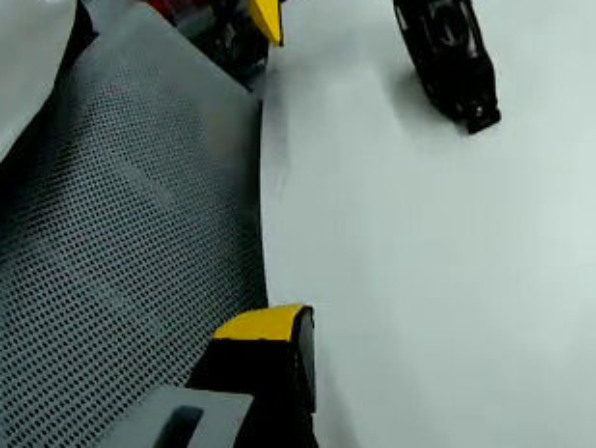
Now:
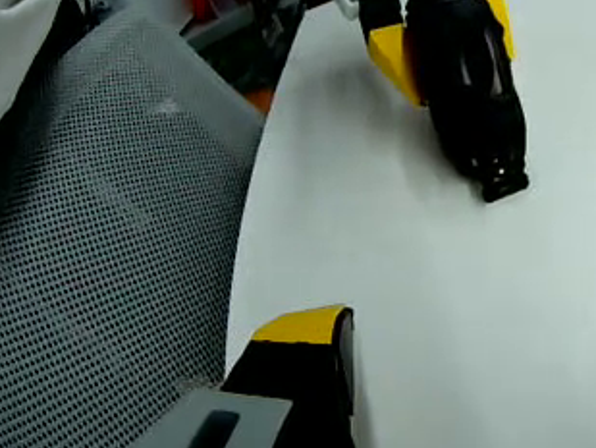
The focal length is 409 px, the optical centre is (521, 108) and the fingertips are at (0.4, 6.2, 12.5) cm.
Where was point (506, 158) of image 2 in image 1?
[481, 100]
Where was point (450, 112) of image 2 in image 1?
[439, 69]
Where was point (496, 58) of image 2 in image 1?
[471, 24]
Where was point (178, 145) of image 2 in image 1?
[194, 130]
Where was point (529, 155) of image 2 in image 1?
[499, 101]
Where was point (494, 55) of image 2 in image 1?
[469, 21]
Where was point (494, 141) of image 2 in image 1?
[471, 89]
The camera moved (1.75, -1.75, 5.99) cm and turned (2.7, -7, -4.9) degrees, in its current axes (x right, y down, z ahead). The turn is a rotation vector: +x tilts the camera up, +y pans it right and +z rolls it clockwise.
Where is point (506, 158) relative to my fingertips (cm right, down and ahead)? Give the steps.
Same point in image 1: (481, 100)
Lens distortion: small
Corrected for the turn = (481, 100) rotated by (-2.7, 7, 4.9) degrees = (531, 118)
Parallax in y = 118 − 158 = -40 px
Pixels from centre = 118 − 108 = 10 px
Depth = (focal length × move down − pixels from centre × move ahead) / parallax = (409 × (-1.75) − 10 × 5.99) / (-40) = (-715.75 − 59.9) / (-40) = -775.65 / (-40) = 19.4 cm
Right of the camera = (x − centre x) × depth / focal length = (506 − 521) × 19.4 / 409 = -0.7 cm
Down from the camera = (y − centre y) × depth / focal length = (158 − 108) × 19.4 / 409 = 2.4 cm
From the fingertips = (right, down, depth) − fingertips = (-0.7, 2.4, 19.4) − (0.4, 6.2, 12.5) = (-1.1, -3.8, 6.9) cm
Would closing now pinch that exact spot? no
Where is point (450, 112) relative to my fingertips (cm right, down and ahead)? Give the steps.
Same point in image 1: (439, 69)
Lens distortion: small
Corrected for the turn = (439, 69) rotated by (-2.7, 7, 4.9) degrees = (493, 84)
Parallax in x = 493 − 450 = 43 px
Pixels from centre = 493 − 521 = -28 px
Depth = (focal length × move right − pixels from centre × move ahead) / parallax = (409 × 1.75 − (-28) × 5.99) / 43 = (715.75 − (-167.72)) / 43 = 883.47 / 43 = 20.5 cm
Right of the camera = (x − centre x) × depth / focal length = (450 − 521) × 20.5 / 409 = -3.6 cm
Down from the camera = (y − centre y) × depth / focal length = (112 − 108) × 20.5 / 409 = 0.2 cm
From the fingertips = (right, down, depth) − fingertips = (-3.6, 0.2, 20.5) − (0.4, 6.2, 12.5) = (-4.0, -6.0, 8.0) cm
Would closing now pinch that exact spot? no
